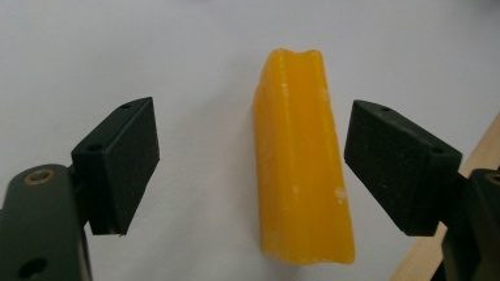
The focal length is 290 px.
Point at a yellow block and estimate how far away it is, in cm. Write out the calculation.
Location: (300, 164)
Opposite edges: (296, 53), (309, 264)
Apparent size = sqrt((309 - 296)^2 + (264 - 53)^2) = 211 px
Actual size: about 10.3 cm
Depth = focal length * actual size / apparent size = 290 * 10.3 / 211 = 14.2 cm
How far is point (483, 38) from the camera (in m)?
0.267
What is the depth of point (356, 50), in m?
0.242
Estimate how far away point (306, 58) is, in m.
0.152
